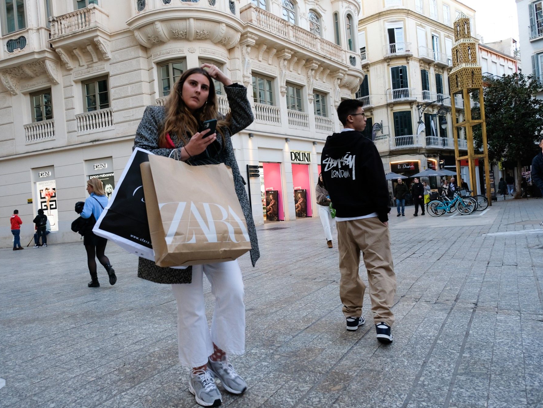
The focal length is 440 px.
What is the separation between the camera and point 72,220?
18312 mm

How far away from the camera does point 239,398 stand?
2381 millimetres

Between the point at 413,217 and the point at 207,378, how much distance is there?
58.4ft

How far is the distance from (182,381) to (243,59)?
58.0 feet

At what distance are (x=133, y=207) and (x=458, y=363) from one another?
7.00ft

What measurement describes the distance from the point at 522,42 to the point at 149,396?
135 feet

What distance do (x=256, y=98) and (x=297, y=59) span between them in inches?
146

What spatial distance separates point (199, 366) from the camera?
2296mm

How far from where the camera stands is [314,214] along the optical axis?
23.2 metres

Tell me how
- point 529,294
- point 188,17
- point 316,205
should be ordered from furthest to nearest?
1. point 316,205
2. point 188,17
3. point 529,294

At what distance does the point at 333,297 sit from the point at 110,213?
9.88ft

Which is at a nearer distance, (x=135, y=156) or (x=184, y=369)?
(x=135, y=156)

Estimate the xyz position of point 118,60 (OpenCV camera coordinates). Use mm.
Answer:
(-6138, -5721, 17320)

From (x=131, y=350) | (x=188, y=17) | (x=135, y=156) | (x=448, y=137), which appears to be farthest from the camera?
(x=448, y=137)

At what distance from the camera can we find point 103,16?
56.8 feet

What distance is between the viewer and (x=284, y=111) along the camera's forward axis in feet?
69.7

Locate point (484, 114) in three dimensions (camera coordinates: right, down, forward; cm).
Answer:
(1043, -440, 2181)

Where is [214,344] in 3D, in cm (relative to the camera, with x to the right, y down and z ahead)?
(-32, 79, 246)

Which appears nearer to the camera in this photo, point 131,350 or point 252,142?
point 131,350

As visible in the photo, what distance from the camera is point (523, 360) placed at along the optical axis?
273cm

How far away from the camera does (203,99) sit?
244 cm

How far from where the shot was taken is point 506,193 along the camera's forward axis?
133 feet

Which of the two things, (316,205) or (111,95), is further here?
(316,205)
